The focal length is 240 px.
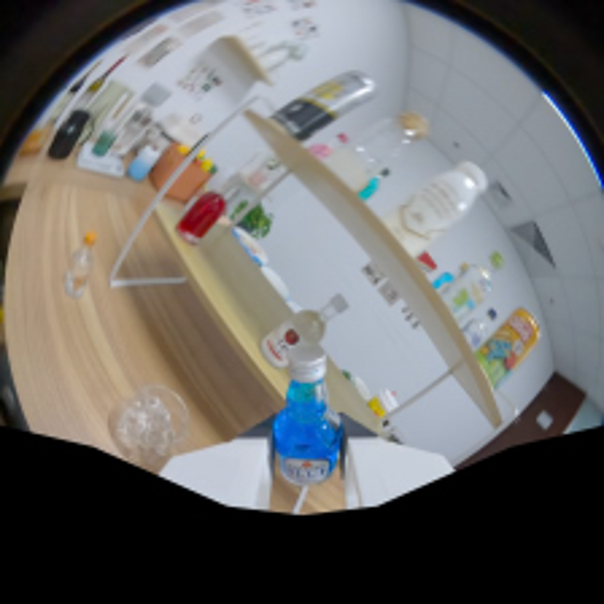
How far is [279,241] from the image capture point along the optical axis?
2.127 metres

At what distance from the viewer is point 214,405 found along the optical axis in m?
0.327

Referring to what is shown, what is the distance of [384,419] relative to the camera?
39.1 cm

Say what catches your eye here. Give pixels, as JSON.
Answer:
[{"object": "empty glass", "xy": [149, 421]}, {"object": "wooden counter", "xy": [82, 324]}]

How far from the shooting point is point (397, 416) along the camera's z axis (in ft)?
6.585

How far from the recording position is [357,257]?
1969 millimetres

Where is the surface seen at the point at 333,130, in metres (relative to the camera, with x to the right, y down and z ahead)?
(0.237, -1.332, 1.439)

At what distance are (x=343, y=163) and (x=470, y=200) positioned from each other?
0.138m

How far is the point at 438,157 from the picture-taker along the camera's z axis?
1.660m

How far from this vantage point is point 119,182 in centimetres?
44.1

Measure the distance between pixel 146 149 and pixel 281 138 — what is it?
60.8 cm

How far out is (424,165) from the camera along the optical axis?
1.713m

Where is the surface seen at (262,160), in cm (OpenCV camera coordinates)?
(-26.0, -95.0, 133.9)

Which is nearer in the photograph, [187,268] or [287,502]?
[187,268]

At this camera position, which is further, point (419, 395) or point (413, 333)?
point (413, 333)

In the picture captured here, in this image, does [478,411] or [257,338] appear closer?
[257,338]

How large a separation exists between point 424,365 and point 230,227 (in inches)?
81.40

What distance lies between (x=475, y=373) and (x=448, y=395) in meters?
2.281
